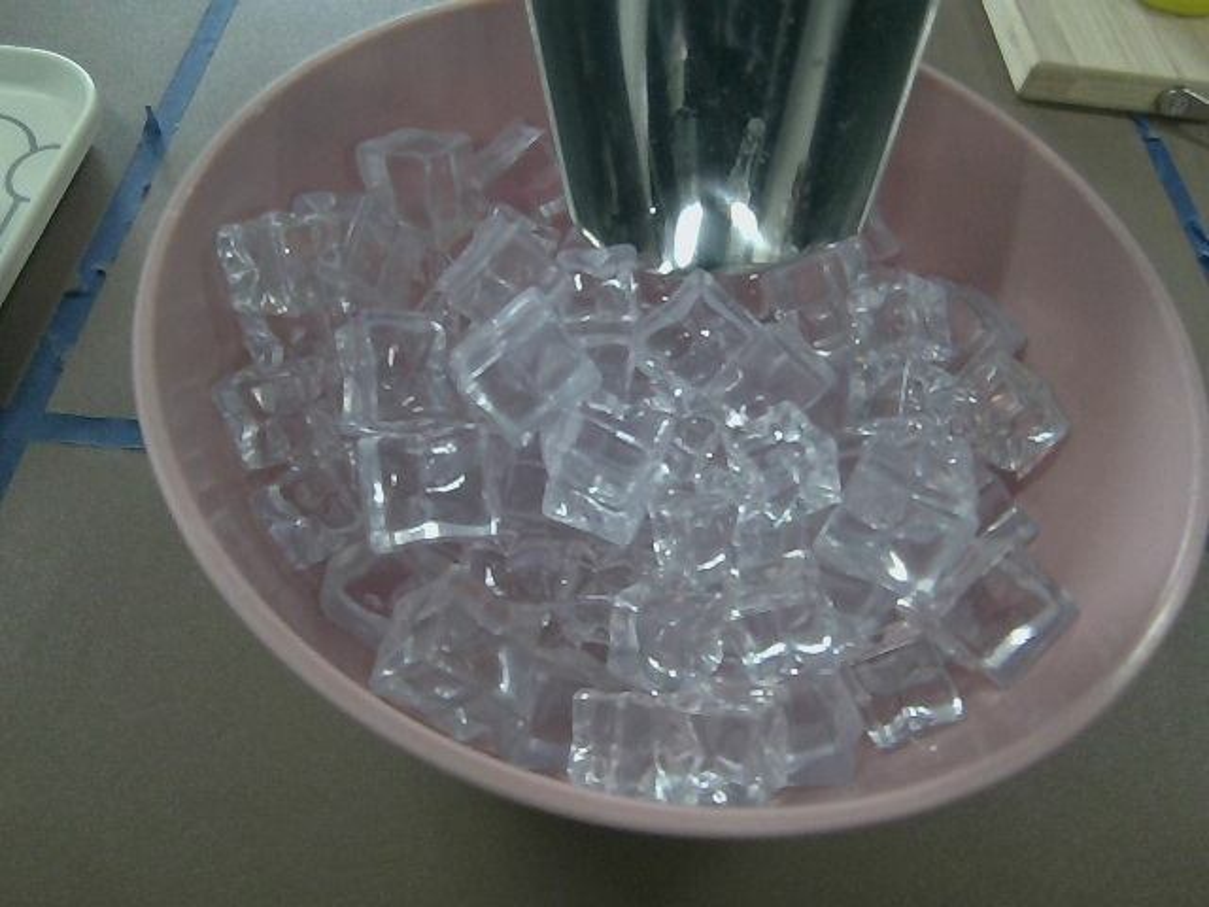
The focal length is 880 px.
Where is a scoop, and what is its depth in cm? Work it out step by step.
Pixel: (724, 127)
Edge pixels: (554, 136), (892, 136)
Size in pixels = 892 - 554 = 338 px
True size ~ 5.5 cm
Depth = focal length * true size / size in pixels = 880 * 5.5 / 338 = 14.3 cm
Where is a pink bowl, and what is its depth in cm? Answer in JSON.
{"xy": [988, 212], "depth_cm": 21.9}
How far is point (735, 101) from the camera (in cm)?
13.8
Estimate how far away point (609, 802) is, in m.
0.120
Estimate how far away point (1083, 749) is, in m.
0.230
